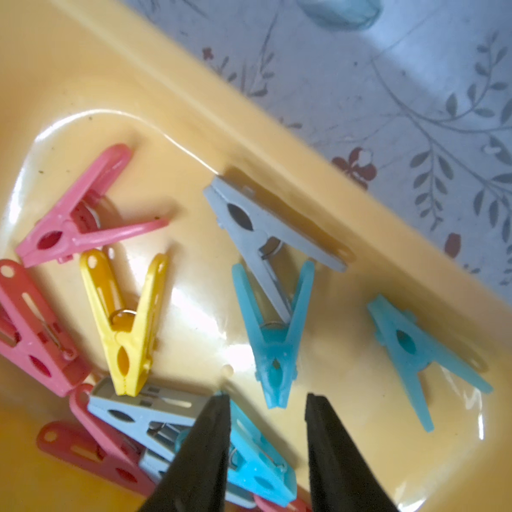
If the pink clothespin near (x=66, y=231) and the teal-blue clothespin near (x=413, y=349) swapped places, which way would the teal-blue clothespin near (x=413, y=349) have to move across the image, right or left?
=> Left.
In the picture, if the grey clothespin near (x=257, y=230) slid a little to the left, would the sideways gap between the grey clothespin near (x=257, y=230) and the pink clothespin near (x=66, y=231) widen?
=> No.
Which side of the gripper, from the camera's view, would an incorrect description put the teal-blue clothespin near (x=413, y=349) on, right or left?
=> Left.
Which of the grey clothespin near (x=257, y=230) or the yellow clothespin near (x=126, y=327) sits with a smaller gap to the image's lower border?
=> The yellow clothespin.
Seen from the camera, is the motion left or right when the hand shifts sideways from where the yellow clothespin near (x=126, y=327) is to where the grey clothespin near (x=257, y=230) is?
=> Right.
